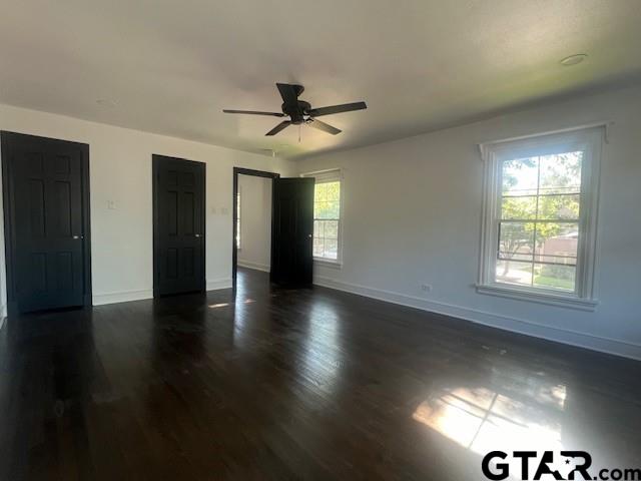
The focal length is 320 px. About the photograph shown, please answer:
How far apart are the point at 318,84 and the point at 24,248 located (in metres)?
4.15

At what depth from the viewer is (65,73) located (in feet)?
9.70

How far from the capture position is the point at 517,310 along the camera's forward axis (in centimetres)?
386

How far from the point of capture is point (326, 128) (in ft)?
11.5

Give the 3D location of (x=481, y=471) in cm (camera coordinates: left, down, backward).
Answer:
(-82, 117, -164)

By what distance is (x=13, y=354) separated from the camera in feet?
9.55

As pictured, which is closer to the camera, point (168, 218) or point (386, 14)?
point (386, 14)

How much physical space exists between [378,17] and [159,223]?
4365 mm

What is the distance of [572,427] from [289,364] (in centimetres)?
202

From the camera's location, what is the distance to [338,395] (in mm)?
2338

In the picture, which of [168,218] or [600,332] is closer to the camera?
[600,332]

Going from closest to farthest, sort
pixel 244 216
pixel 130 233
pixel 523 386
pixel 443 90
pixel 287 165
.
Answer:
pixel 523 386 < pixel 443 90 < pixel 130 233 < pixel 287 165 < pixel 244 216

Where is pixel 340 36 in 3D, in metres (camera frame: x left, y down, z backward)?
(-0.14, -1.46, -2.31)

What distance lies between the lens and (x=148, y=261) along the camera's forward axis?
5.06 m

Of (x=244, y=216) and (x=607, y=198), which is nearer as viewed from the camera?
(x=607, y=198)

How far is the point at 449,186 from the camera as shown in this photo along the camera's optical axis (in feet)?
14.7

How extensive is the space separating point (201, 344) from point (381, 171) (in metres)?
3.73

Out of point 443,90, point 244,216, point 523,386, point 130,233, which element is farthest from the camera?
point 244,216

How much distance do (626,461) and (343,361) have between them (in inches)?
73.5

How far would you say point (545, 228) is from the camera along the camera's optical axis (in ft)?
12.0

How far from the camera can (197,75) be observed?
2.93 m

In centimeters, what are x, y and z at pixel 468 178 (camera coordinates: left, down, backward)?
(-195, -81, -427)

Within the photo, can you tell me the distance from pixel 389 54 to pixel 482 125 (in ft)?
7.19
